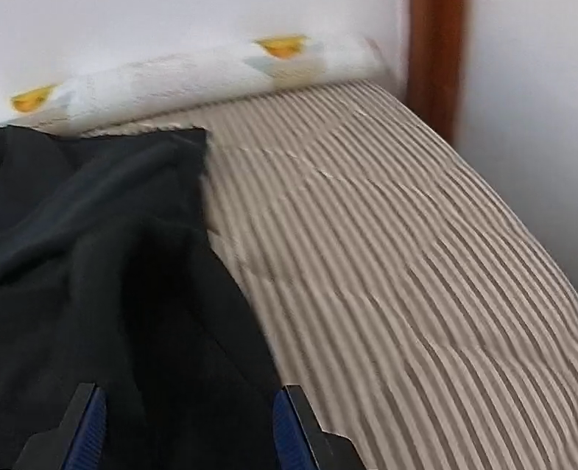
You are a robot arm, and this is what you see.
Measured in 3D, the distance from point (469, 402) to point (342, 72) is 33.6 centimeters.
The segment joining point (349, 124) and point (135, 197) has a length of 20.0 centimeters.
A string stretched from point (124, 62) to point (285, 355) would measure 30.5 centimeters.
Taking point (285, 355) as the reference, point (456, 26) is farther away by 19.9 centimeters.
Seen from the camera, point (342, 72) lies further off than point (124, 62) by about 5.8 centimeters.
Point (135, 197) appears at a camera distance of 27.4 centimeters.
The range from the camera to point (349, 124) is 38.6 centimeters.
